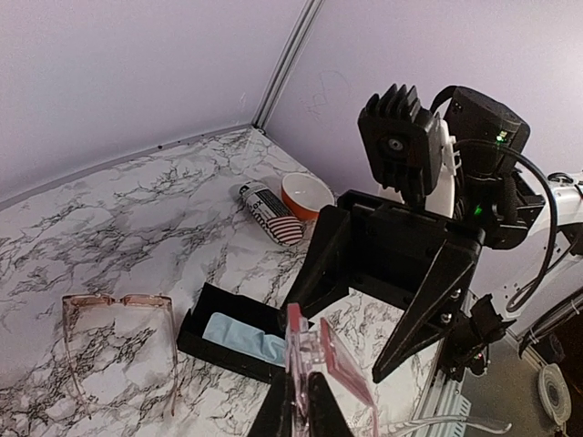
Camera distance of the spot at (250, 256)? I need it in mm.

~519 mm

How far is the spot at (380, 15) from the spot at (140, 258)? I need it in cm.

~72.6 cm

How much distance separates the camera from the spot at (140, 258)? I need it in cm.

~42.4 cm

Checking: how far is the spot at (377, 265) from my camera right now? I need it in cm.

~20.6 cm

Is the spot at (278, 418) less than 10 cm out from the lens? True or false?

true

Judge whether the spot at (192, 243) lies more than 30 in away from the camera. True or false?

false

